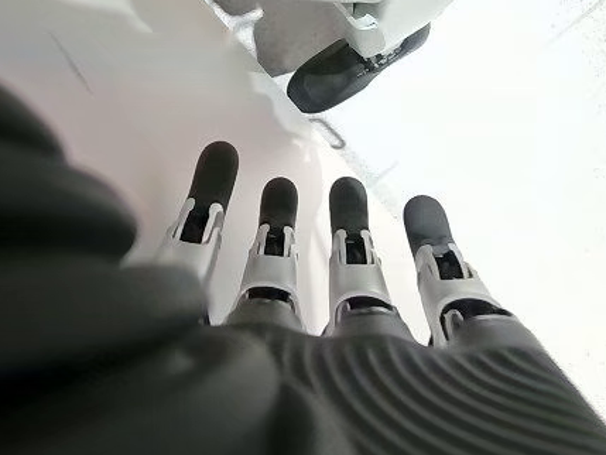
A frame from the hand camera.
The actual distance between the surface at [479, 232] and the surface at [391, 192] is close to 11 cm.
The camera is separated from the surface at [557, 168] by 48 cm.
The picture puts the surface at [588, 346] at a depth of 52 cm.
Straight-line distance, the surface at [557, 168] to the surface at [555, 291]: 14 cm.
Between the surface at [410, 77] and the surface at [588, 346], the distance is 38 cm.
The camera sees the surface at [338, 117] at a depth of 49 cm.
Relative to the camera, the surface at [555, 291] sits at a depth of 51 cm.
